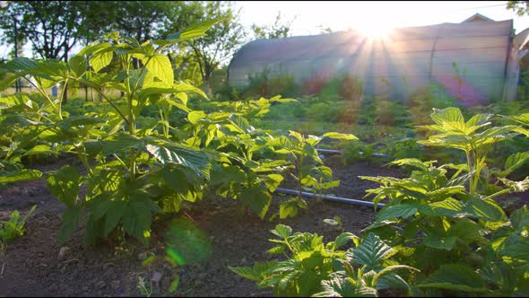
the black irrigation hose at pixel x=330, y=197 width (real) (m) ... 0.02
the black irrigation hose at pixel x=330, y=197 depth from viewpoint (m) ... 1.90
